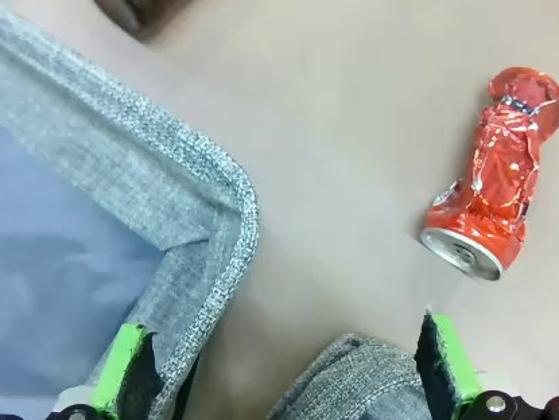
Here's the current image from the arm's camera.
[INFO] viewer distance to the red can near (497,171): 24.9 cm.
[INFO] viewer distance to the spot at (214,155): 17.0 cm.
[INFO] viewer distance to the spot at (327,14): 28.6 cm.
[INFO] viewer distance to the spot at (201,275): 22.6 cm.
